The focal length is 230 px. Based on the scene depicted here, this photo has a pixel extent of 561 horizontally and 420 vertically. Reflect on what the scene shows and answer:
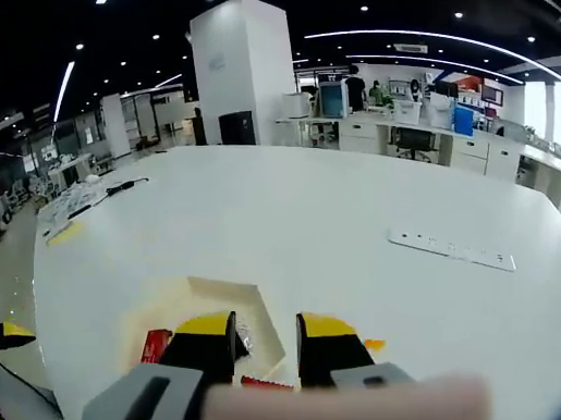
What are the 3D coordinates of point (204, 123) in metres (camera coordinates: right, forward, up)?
(-1.126, 3.134, 1.303)

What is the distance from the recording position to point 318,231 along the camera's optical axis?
1.471 ft

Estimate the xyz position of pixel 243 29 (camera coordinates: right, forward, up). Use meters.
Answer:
(-0.409, 2.131, 2.193)

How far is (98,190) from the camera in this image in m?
0.85

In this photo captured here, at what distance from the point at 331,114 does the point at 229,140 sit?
1.26m

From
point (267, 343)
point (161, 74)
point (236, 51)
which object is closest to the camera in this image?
point (267, 343)

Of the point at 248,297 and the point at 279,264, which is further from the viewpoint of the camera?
the point at 279,264

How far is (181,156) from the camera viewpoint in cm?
125.1

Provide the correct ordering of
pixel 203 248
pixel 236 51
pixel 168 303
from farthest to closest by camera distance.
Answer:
pixel 236 51, pixel 203 248, pixel 168 303

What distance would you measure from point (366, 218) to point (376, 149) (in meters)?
1.91

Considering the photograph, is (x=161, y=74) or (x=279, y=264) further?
(x=161, y=74)

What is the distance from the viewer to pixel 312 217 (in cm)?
50.0

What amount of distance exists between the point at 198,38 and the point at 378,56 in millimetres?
5003

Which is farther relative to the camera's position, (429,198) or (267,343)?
(429,198)

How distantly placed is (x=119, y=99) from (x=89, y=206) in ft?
20.98

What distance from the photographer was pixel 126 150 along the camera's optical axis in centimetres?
538.1

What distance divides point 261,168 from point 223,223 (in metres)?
0.40

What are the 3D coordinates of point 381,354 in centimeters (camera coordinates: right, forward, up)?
(11.9, 20.8, -16.4)

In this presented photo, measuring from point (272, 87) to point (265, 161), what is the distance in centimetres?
232.4

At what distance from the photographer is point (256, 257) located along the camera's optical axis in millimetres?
392

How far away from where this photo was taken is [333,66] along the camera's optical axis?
5.49m

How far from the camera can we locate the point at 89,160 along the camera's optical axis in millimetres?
3957

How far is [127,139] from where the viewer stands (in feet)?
17.53
